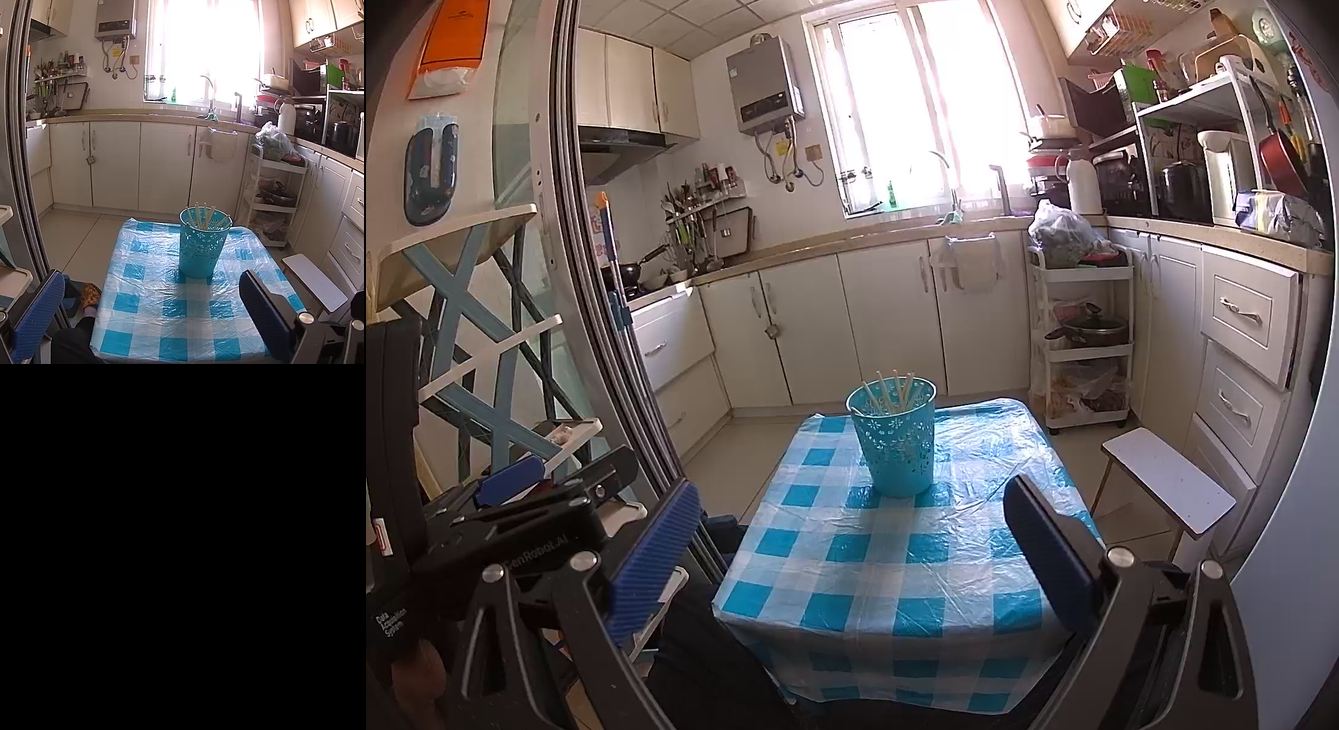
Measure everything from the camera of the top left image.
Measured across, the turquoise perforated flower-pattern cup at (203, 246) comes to 11.4 centimetres.
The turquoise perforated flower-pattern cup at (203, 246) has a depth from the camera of 49.5 centimetres.
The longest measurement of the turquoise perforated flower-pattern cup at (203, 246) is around 19.4 centimetres.
